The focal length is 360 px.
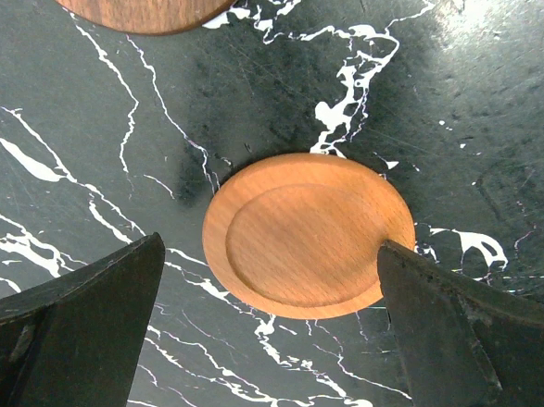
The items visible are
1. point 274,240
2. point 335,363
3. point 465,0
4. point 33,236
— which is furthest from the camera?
point 335,363

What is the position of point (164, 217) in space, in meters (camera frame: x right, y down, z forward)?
(-0.048, 0.006, 0.163)

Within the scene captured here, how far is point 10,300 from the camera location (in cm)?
8.3

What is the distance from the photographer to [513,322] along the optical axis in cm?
6.5

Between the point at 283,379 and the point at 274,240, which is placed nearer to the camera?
the point at 274,240

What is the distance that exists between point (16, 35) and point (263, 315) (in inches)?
6.37

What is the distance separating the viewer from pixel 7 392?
0.217 feet

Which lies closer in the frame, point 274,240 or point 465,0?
point 465,0

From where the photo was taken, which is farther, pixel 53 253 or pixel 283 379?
pixel 283 379

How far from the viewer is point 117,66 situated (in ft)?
0.410

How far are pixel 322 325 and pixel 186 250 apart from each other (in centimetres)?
8.3

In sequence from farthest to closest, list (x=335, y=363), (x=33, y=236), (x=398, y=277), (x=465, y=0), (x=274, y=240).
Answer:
(x=335, y=363) → (x=33, y=236) → (x=274, y=240) → (x=398, y=277) → (x=465, y=0)

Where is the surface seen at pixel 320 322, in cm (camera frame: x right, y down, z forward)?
(2.6, 6.3, 19.4)

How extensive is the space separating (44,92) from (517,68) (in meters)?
0.163

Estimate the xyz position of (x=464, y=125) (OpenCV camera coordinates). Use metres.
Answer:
(0.066, -0.027, 0.123)

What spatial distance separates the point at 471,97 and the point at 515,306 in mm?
71

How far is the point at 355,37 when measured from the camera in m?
0.112

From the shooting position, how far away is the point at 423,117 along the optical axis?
4.87 inches

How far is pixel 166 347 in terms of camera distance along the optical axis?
8.85 inches

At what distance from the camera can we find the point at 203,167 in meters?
0.146

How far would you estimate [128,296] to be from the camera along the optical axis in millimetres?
115

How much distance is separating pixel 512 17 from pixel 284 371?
21.0 cm

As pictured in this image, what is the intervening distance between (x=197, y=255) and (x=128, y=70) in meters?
0.088
